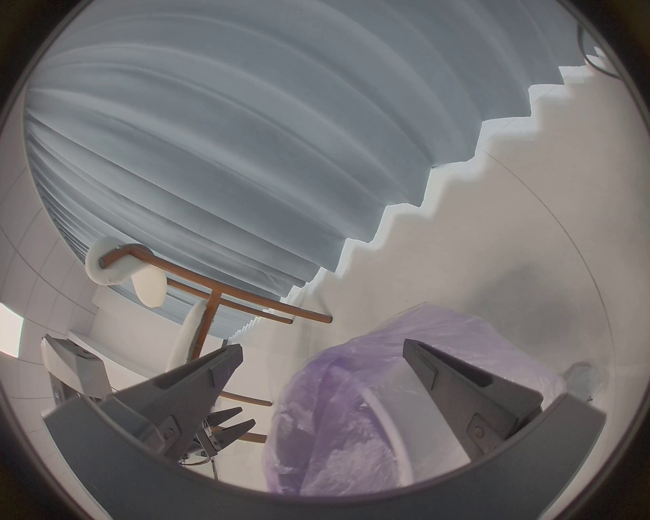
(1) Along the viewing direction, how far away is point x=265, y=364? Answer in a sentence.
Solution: The depth of point x=265, y=364 is 0.953 metres.
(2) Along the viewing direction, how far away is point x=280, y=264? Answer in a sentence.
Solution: The depth of point x=280, y=264 is 0.741 metres.
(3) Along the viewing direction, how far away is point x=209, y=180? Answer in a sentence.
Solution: The depth of point x=209, y=180 is 0.448 metres.
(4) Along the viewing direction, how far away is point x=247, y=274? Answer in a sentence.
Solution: The depth of point x=247, y=274 is 0.845 metres.
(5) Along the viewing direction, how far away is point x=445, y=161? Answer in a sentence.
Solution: The depth of point x=445, y=161 is 0.388 metres.
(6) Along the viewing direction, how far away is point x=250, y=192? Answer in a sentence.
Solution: The depth of point x=250, y=192 is 0.504 metres.
